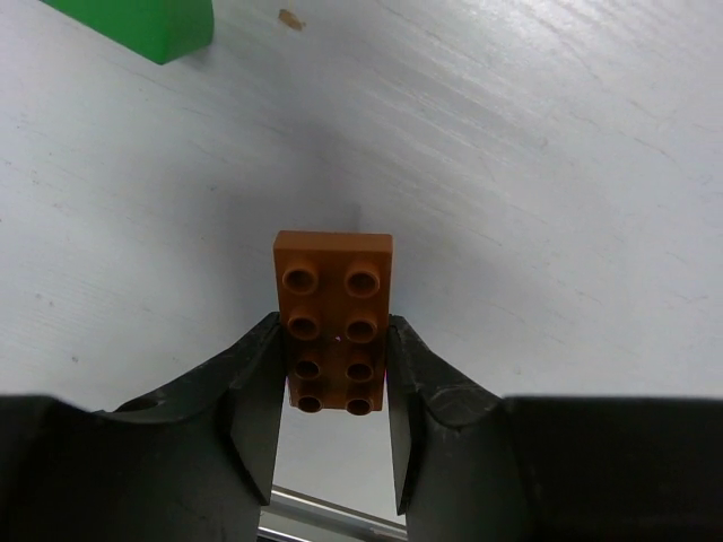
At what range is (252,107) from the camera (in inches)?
4.99

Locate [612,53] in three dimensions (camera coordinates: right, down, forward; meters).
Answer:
(0.067, -0.057, 0.113)

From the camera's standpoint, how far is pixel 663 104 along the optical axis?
0.392 ft

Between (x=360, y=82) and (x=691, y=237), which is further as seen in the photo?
(x=691, y=237)

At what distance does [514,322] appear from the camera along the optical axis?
166 mm

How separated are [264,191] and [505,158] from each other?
0.074 metres

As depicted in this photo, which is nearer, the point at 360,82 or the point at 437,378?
the point at 437,378

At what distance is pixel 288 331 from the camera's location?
13.1 cm

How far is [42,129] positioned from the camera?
134 millimetres

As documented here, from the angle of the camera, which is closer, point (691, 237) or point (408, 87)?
point (408, 87)

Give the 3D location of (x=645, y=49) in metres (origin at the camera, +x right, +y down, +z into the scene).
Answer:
(0.075, -0.058, 0.112)

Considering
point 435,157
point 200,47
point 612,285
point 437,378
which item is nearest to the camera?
point 437,378

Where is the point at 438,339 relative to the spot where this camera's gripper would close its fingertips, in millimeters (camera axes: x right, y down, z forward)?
(39, 8, 23)

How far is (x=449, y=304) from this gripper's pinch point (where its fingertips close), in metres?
0.043

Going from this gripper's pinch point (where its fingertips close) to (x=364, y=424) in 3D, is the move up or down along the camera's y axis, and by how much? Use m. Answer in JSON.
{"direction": "down", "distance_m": 0.052}

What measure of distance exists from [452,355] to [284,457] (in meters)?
0.108

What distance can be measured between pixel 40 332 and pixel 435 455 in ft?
0.619

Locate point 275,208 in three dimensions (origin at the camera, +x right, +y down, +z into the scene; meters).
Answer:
(-0.025, -0.022, 0.144)

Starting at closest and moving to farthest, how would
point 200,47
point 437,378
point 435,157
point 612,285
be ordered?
point 437,378, point 200,47, point 435,157, point 612,285

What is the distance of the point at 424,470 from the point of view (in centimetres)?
7.2

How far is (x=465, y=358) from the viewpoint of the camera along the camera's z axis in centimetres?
17.8

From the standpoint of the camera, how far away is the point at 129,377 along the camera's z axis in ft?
0.646

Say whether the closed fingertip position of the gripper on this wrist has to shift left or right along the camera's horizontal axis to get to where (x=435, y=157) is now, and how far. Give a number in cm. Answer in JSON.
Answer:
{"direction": "right", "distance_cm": 3.0}

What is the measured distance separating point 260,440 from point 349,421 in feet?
0.356

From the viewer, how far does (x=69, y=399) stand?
208mm

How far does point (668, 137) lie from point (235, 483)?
142mm

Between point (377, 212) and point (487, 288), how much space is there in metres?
0.049
